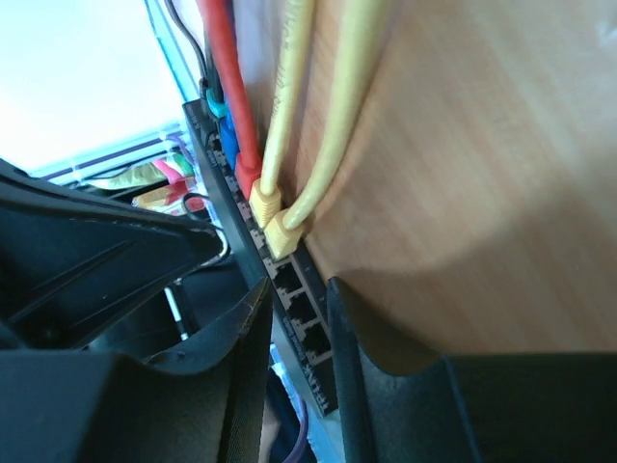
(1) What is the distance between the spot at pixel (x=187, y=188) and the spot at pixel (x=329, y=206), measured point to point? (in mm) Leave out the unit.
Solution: 750
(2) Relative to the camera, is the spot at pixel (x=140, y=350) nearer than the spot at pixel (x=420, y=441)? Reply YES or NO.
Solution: NO
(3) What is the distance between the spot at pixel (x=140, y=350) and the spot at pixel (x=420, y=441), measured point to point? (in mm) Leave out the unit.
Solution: 260
